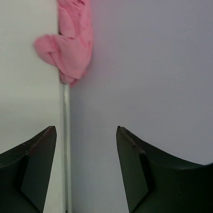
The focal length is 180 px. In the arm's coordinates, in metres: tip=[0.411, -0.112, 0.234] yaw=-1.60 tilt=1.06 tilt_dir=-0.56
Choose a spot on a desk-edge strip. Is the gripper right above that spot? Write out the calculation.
Desk-edge strip: at (65, 141)
Where the gripper would land: (3, 117)
Offset right in the picture ≈ 0.149 m
Offset up in the picture ≈ -0.068 m
Picture right, in the arm's axes = (cos(yaw), sin(yaw)) = (cos(-1.60), sin(-1.60)) = (-0.029, -1.000)
Picture up, in the arm's axes = (-sin(yaw), cos(yaw)) = (1.000, -0.029)
Move = offset right · picture right + offset up · picture up = 0.149 · (-0.029, -1.000) + (-0.068) · (1.000, -0.029) = (-0.072, -0.147) m
New position = tip + move = (0.411, -0.112) + (-0.072, -0.147) = (0.339, -0.259) m
Distance to move = √((-0.072)² + (-0.147)²) = 0.164 m
Lined up (within 0.02 m)? 0.164 ≥ 0.02, so no
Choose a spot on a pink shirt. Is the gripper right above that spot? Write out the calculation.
Pink shirt: at (71, 49)
Where the gripper would land: (3, 117)
Offset right in the picture ≈ 0.116 m
Offset up in the picture ≈ 0.136 m
Picture right, in the arm's axes = (cos(yaw), sin(yaw)) = (cos(-1.60), sin(-1.60)) = (-0.029, -1.000)
Picture up, in the arm's axes = (-sin(yaw), cos(yaw)) = (1.000, -0.029)
Move = offset right · picture right + offset up · picture up = 0.116 · (-0.029, -1.000) + 0.136 · (1.000, -0.029) = (0.133, -0.120) m
New position = tip + move = (0.411, -0.112) + (0.133, -0.120) = (0.544, -0.232) m
Distance to move = √(0.133² + (-0.120)²) = 0.179 m
Lined up (within 0.02 m)? 0.179 ≥ 0.02, so no
